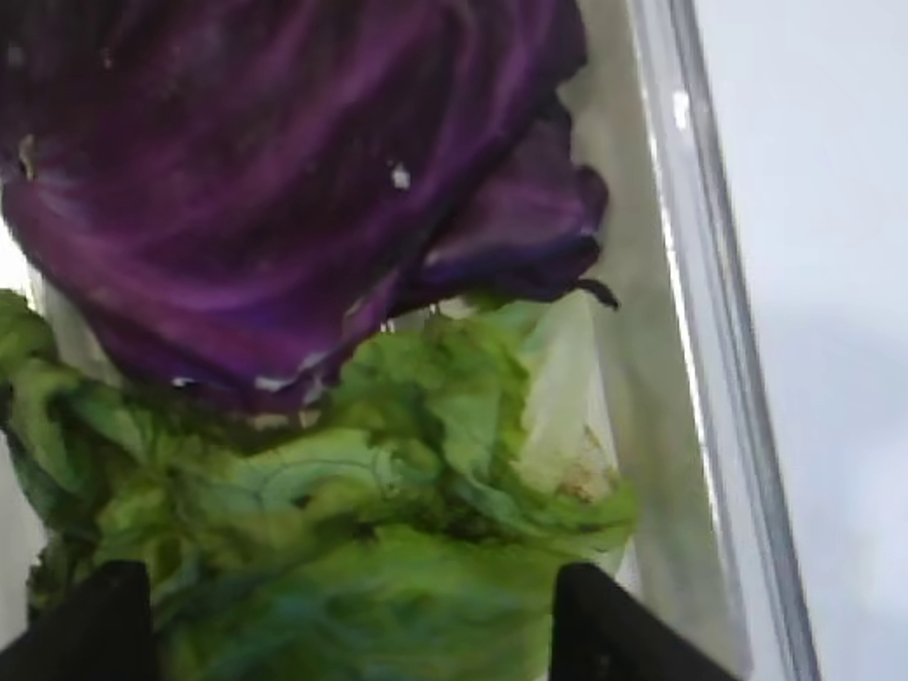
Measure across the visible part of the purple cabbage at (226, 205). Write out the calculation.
Real size ≈ 10.3 cm
Edge pixels: (2, 205), (605, 205)
Apparent size = 605 − 2 = 603 px
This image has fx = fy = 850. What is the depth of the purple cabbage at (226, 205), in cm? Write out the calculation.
Distance from the camera = focal length × real size ÷ apparent size = 850 × 10.3 ÷ 603 = 14.5 cm
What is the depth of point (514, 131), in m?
0.147
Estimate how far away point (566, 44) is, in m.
0.149
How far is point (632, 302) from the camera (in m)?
0.166
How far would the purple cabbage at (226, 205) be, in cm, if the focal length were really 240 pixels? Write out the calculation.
Distance from the camera = focal length × real size ÷ apparent size = 240 × 10.3 ÷ 603 = 4.1 cm
